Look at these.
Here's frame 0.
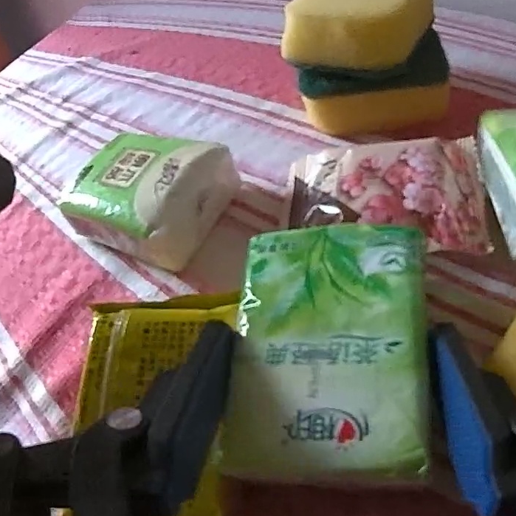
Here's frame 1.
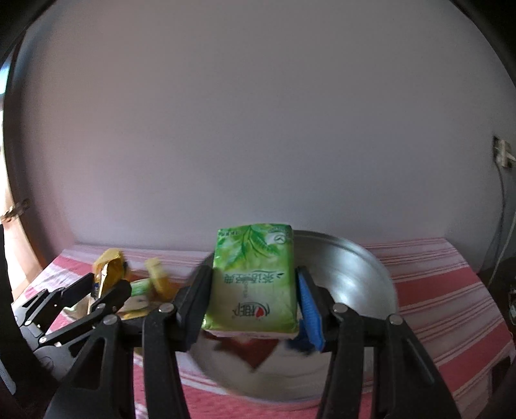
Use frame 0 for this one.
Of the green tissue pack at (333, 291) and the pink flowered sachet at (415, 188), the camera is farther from the pink flowered sachet.
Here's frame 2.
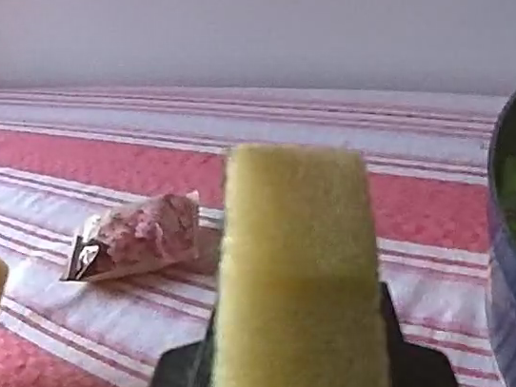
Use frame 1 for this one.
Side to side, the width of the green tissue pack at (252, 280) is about 4.5 cm.
